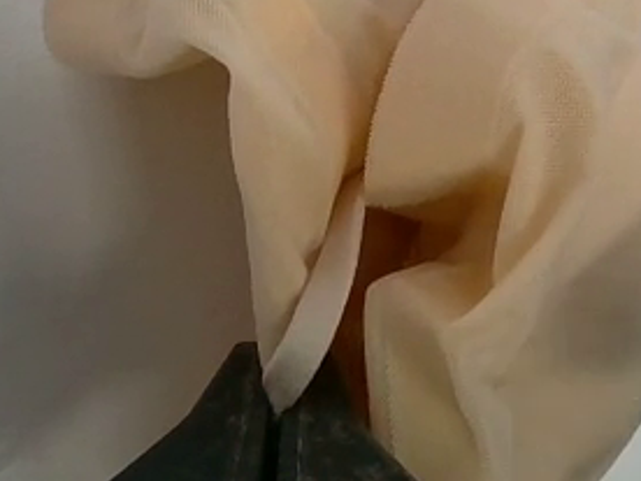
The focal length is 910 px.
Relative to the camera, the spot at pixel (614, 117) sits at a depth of 5.2 inches.
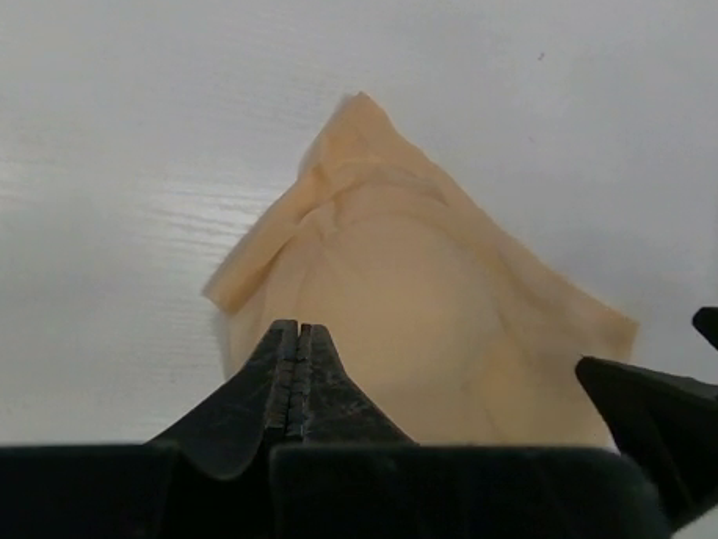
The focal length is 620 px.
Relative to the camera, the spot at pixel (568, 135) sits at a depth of 15.2 inches.
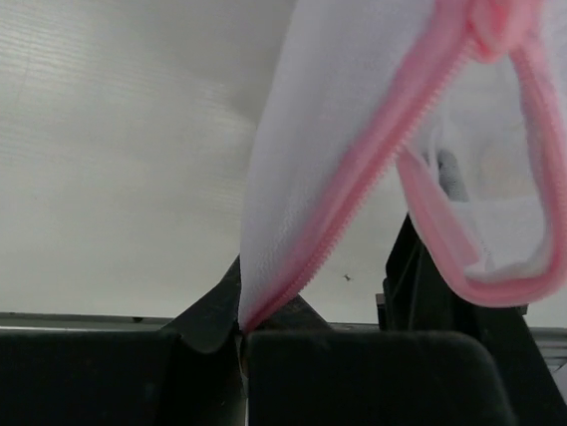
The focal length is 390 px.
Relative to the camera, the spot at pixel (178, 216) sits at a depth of 11.8 inches.
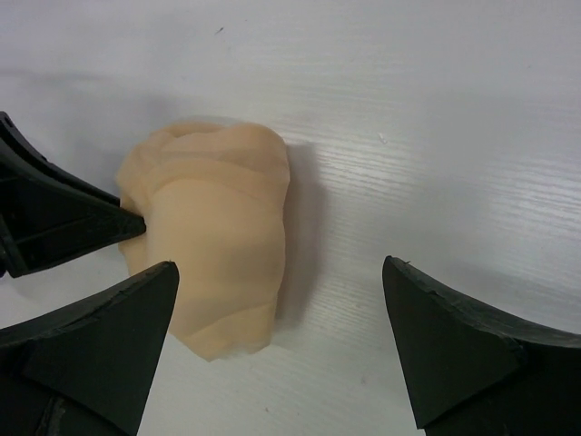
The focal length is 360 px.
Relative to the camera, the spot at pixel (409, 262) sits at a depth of 8.5 inches.
